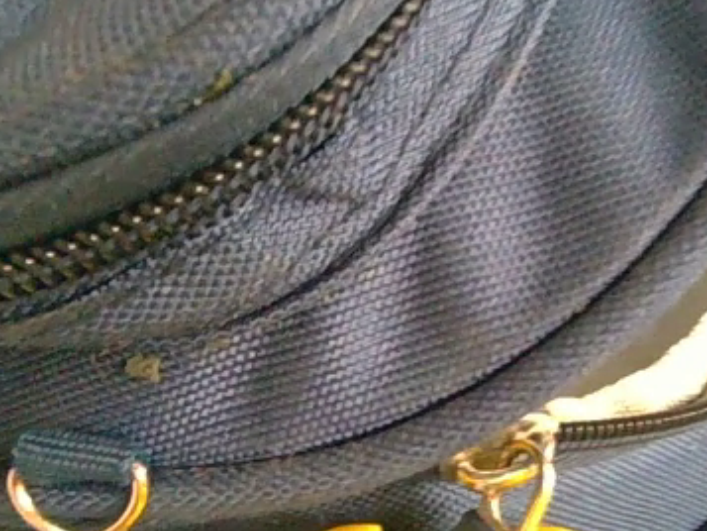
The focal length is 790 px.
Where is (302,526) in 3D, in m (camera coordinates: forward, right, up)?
(0.088, -0.006, -0.029)

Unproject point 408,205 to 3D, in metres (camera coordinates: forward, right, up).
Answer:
(0.079, 0.006, 0.006)

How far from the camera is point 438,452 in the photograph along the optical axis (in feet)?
0.26

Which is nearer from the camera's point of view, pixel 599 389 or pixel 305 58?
pixel 305 58

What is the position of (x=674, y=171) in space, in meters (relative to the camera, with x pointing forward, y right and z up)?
(0.081, 0.035, 0.010)

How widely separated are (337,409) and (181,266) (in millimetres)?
22

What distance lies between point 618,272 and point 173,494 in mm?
52

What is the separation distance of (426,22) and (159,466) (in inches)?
2.07

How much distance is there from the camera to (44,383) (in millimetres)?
83

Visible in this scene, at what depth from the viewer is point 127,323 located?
77 mm

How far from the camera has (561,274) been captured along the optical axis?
0.08m

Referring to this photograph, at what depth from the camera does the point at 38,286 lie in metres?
0.07

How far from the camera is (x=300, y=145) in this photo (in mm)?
73

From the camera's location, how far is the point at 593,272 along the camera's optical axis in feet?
0.27

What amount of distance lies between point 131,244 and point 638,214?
51 mm

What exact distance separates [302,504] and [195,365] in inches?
0.72

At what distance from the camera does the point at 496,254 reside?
82 mm

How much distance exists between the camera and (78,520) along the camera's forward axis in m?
0.08
